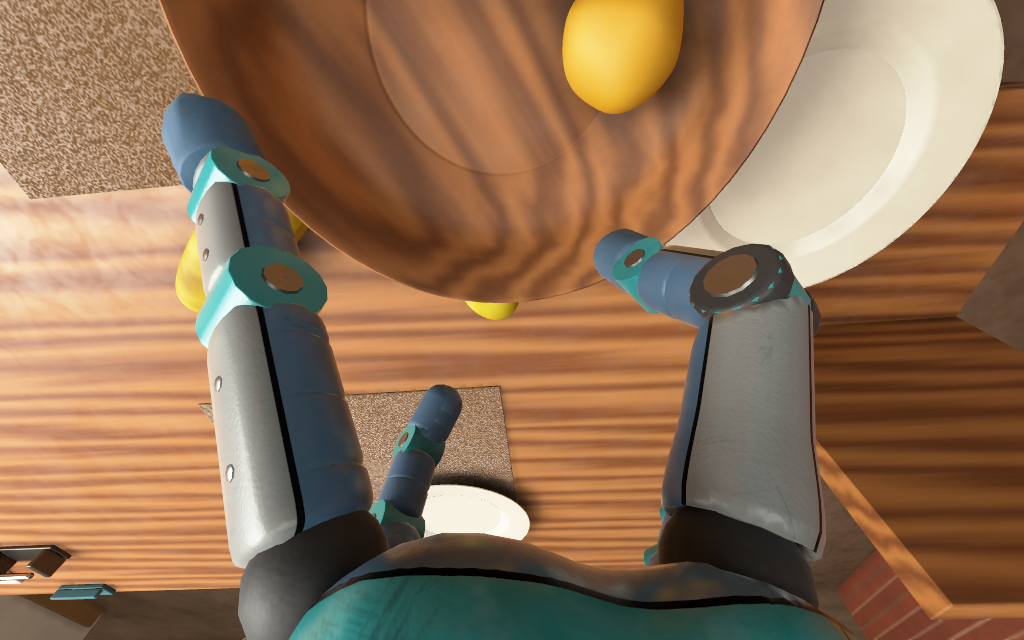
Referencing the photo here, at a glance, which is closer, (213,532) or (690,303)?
(690,303)

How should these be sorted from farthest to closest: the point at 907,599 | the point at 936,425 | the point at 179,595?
the point at 179,595 > the point at 907,599 > the point at 936,425

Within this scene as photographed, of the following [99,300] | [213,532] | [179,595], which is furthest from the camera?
[179,595]

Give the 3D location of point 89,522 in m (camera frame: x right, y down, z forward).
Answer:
(-0.798, 0.383, 0.688)

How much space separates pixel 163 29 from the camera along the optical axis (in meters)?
0.274

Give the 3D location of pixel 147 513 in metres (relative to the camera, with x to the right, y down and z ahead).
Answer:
(-0.670, 0.355, 0.668)

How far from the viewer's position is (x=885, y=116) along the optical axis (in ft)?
0.990

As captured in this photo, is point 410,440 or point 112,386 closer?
point 410,440

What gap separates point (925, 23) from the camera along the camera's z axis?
0.260 m

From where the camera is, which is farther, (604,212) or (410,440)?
(604,212)

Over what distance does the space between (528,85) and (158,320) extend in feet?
1.597

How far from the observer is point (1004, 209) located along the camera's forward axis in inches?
23.53

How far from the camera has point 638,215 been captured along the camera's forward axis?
0.964 feet

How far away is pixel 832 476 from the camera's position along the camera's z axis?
1.621 ft

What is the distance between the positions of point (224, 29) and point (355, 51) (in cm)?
8.0

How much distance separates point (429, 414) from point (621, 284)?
8.3cm

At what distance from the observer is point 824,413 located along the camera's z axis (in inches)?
21.84

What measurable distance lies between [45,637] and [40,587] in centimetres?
318.8

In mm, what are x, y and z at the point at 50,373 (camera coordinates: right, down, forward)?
(-602, 70, 475)

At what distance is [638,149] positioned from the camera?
29.8cm

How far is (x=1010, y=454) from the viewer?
477 millimetres

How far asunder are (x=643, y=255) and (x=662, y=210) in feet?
0.737

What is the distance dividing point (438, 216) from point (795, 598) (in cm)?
32.6
